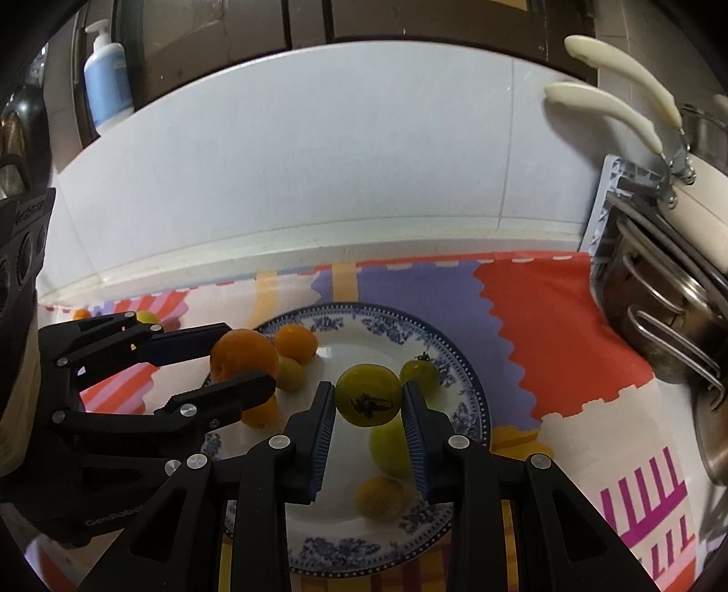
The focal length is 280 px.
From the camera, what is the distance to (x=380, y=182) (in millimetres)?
252

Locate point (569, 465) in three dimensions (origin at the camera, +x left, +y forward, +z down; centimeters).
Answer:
(-14.4, 14.0, 10.9)

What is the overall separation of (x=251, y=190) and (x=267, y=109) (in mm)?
86

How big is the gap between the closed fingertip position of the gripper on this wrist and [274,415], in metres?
0.088

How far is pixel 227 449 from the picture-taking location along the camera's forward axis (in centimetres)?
16.5

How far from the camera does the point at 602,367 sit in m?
0.190

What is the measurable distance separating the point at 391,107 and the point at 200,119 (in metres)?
0.181

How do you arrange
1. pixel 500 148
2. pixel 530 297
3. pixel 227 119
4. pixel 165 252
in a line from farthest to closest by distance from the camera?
pixel 165 252, pixel 530 297, pixel 500 148, pixel 227 119

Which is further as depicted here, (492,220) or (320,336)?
(492,220)

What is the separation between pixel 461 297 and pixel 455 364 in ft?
0.296

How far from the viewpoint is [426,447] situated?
0.077 m

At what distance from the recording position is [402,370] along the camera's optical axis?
0.639 feet

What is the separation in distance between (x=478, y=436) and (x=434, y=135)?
0.251m

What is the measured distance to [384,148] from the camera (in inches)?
8.96

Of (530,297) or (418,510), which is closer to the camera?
(418,510)

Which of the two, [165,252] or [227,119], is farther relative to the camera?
[165,252]

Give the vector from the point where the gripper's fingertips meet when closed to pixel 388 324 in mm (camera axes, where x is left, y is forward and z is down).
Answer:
(-16, 109, -28)

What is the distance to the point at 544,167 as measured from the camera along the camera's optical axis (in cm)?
23.1

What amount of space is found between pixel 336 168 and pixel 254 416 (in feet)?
0.734

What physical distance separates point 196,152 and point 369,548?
35.2 centimetres

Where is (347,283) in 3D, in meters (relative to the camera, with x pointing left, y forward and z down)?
(0.021, 0.288, -0.031)

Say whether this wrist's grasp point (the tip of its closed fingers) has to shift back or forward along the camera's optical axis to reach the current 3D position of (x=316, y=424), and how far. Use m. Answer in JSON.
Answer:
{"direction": "back", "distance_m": 0.039}

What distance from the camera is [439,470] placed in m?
0.071

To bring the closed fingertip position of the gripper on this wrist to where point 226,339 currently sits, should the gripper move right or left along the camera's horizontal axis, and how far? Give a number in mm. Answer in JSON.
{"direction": "left", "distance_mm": 76}

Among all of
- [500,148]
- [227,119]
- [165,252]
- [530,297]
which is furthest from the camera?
[165,252]

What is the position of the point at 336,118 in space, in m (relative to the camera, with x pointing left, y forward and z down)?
(0.028, 0.205, -0.173)

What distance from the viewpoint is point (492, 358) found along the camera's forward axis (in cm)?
21.7
